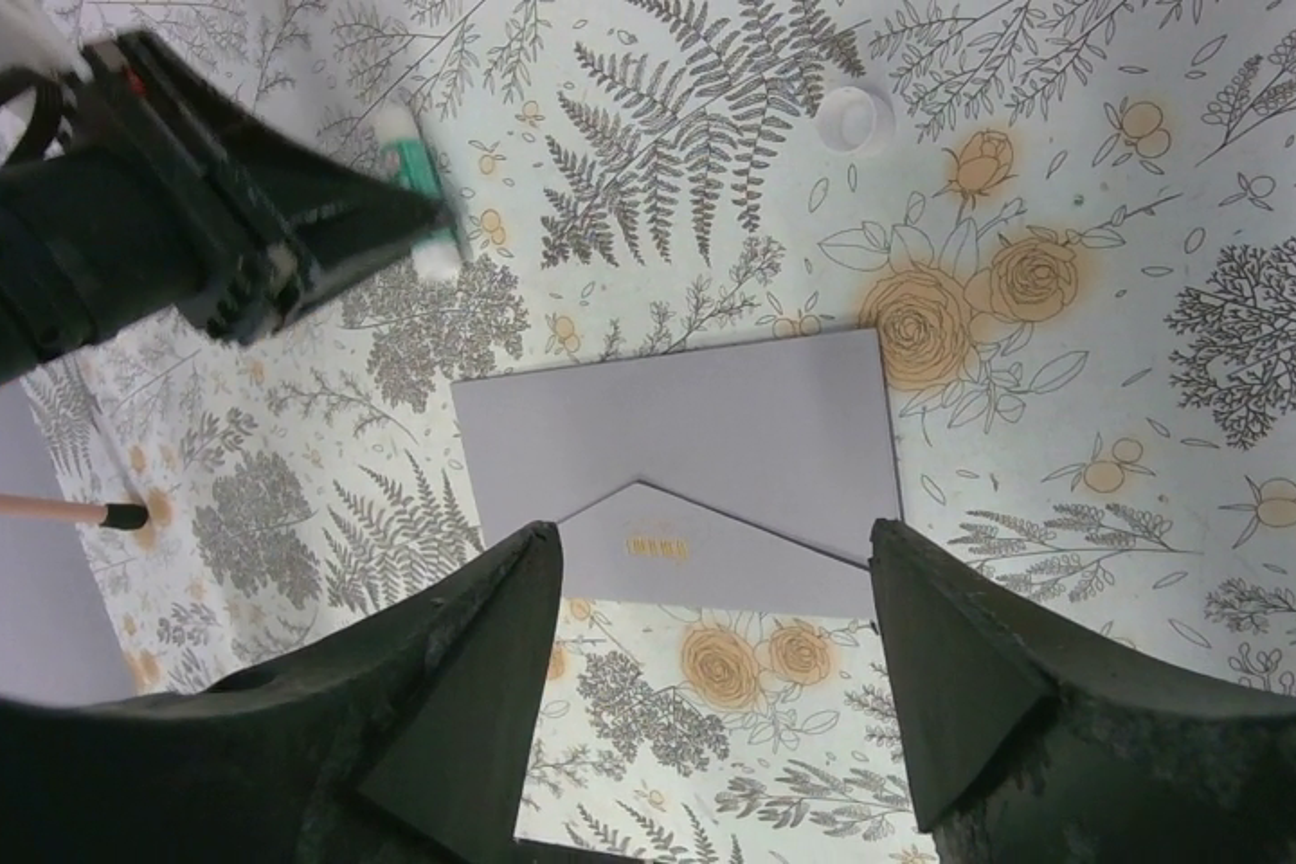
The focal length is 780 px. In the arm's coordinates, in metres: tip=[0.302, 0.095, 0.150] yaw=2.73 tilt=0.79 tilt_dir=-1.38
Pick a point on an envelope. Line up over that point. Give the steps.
Envelope: pixel (746, 423)
Going straight down, the gripper lands at: (923, 403)
Offset right in the image ≈ -0.067 m
Offset up in the image ≈ -0.014 m
Image right, in the arm's axes = (cos(yaw), sin(yaw)) = (cos(2.73), sin(2.73)) = (-0.916, 0.400)
Image up, in the arm's axes = (-sin(yaw), cos(yaw)) = (-0.400, -0.916)
Move = offset right · image right + offset up · image up = -0.067 · (-0.916, 0.400) + (-0.014) · (-0.400, -0.916) = (0.067, -0.014) m
Target = tip + move = (0.302, 0.095) + (0.067, -0.014) = (0.369, 0.081) m
Length of the move = √(0.067² + (-0.014)²) = 0.068 m
Already lined up (within 0.02 m)? 0.068 ≥ 0.02, so no
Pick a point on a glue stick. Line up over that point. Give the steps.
Glue stick: pixel (405, 157)
Going straight down, the gripper lands at: (923, 403)
Offset right in the image ≈ -0.248 m
Offset up in the image ≈ 0.095 m
Image right, in the arm's axes = (cos(yaw), sin(yaw)) = (cos(2.73), sin(2.73)) = (-0.916, 0.400)
Image up, in the arm's axes = (-sin(yaw), cos(yaw)) = (-0.400, -0.916)
Move = offset right · image right + offset up · image up = -0.248 · (-0.916, 0.400) + 0.095 · (-0.400, -0.916) = (0.189, -0.186) m
Target = tip + move = (0.302, 0.095) + (0.189, -0.186) = (0.491, -0.091) m
Length of the move = √(0.189² + (-0.186)²) = 0.265 m
Already lined up (within 0.02 m)? 0.265 ≥ 0.02, so no
